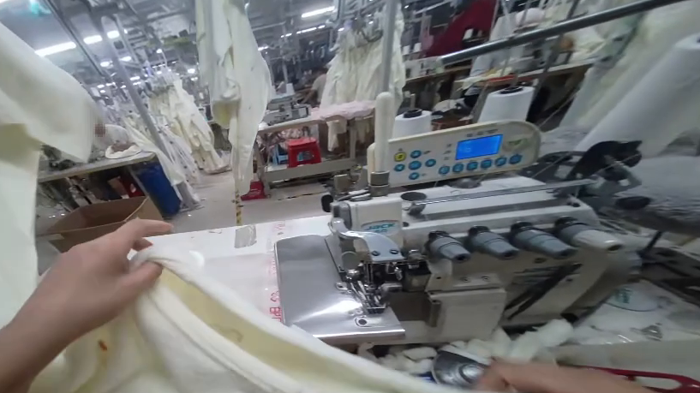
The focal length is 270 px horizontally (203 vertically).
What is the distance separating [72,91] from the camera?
32.4 cm

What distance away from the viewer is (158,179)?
81.67 inches

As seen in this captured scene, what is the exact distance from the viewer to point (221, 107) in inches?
42.10

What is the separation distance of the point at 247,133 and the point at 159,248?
74.9 centimetres

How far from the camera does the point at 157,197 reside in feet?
7.555

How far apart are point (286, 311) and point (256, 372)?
0.120 m

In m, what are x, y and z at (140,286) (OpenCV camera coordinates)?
(-0.145, 0.084, 0.147)

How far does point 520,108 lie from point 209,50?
0.928 m

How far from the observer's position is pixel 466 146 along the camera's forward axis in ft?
1.153

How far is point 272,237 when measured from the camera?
0.611 meters

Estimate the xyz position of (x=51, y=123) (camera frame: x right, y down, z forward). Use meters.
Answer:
(-0.416, -0.155, 0.297)

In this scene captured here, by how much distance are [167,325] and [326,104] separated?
9.820 feet

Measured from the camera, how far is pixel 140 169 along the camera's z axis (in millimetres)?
1982

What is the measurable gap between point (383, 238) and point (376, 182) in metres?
0.080

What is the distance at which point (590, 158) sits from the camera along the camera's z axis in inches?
14.84

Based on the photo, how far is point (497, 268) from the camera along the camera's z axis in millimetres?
332

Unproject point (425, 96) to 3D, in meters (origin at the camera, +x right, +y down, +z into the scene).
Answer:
(0.753, -1.490, 3.990)
